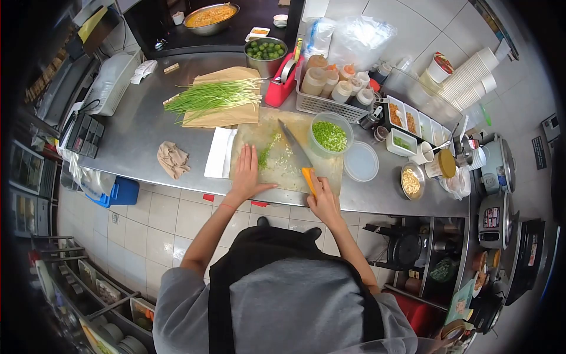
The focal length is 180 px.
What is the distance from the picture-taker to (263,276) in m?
0.213

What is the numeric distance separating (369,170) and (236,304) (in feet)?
1.869

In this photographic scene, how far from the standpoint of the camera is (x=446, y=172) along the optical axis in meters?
0.541

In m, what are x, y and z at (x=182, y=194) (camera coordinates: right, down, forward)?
(-0.878, 0.114, 1.313)

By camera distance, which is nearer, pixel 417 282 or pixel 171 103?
pixel 171 103

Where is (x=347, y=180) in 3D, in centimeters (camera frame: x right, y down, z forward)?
(19.3, 0.0, 57.1)

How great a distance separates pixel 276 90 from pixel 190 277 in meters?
0.543

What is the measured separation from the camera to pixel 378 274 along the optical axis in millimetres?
1405

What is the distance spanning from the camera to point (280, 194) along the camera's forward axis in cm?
53.7

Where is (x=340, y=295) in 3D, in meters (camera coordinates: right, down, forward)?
(0.070, 0.155, 0.202)

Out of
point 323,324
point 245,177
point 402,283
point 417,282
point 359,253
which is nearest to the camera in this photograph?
point 323,324

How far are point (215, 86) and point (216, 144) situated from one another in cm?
23.8

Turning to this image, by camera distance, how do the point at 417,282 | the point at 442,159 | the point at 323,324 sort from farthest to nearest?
1. the point at 417,282
2. the point at 442,159
3. the point at 323,324

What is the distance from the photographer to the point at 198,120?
21.24 inches

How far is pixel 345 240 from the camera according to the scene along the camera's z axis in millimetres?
426

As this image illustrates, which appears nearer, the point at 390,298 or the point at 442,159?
the point at 390,298

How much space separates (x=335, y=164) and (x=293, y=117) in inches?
8.22

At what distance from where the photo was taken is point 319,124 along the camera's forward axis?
56.7cm

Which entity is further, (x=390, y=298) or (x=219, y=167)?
(x=219, y=167)

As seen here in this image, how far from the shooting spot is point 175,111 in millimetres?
542

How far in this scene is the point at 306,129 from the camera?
0.570 metres

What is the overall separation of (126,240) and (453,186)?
2571mm

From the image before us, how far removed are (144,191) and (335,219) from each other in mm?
1645
